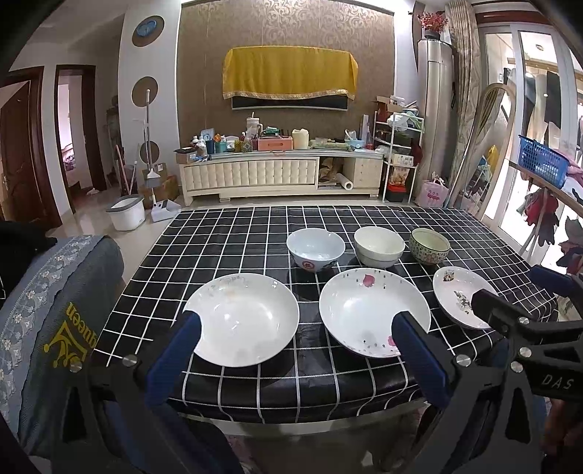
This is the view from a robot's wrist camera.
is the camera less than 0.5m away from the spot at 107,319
yes
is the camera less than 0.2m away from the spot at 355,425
no
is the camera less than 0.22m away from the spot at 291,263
no
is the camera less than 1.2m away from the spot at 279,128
no
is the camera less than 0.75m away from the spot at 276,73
no
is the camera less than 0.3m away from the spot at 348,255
no
